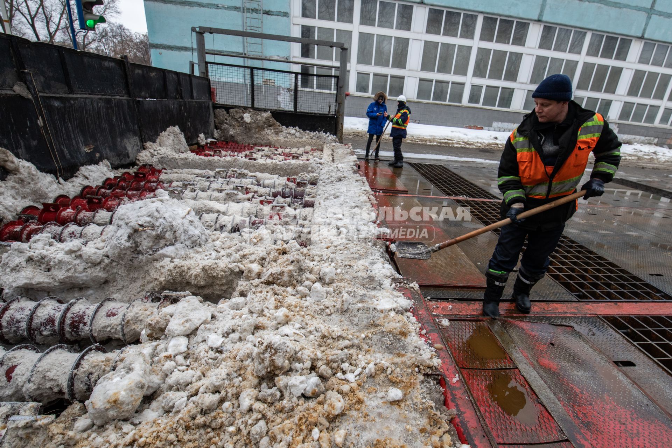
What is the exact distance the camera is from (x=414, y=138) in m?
13.4

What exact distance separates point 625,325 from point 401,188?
3.37 metres

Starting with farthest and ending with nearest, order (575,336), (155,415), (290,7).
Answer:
(290,7), (575,336), (155,415)

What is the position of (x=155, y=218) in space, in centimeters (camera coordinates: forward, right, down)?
(243, -142, -4)

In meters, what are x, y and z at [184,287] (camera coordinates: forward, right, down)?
(2.38, -1.17, 0.49)

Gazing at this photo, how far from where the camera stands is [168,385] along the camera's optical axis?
1441mm

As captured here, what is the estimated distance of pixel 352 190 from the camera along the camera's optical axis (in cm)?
419

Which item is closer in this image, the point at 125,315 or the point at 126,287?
the point at 125,315

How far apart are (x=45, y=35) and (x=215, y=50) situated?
1493 cm

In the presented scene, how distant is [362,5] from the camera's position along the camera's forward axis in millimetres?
16031

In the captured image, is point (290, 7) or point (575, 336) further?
point (290, 7)

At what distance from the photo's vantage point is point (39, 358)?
1583mm

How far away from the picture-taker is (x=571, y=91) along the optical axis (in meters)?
1.87

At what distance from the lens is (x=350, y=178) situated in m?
4.77

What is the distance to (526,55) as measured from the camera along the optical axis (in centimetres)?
1777

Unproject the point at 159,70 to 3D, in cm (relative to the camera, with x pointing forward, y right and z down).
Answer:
(554, -316, -274)

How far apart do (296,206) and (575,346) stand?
3053 millimetres

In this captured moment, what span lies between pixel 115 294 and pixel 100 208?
1488 millimetres

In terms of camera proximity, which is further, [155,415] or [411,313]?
[411,313]

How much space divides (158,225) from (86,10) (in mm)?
5951

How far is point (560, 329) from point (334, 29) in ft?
58.6

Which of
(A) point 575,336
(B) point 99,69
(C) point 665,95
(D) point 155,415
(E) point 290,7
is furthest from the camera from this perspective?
(C) point 665,95

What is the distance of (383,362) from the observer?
158 cm
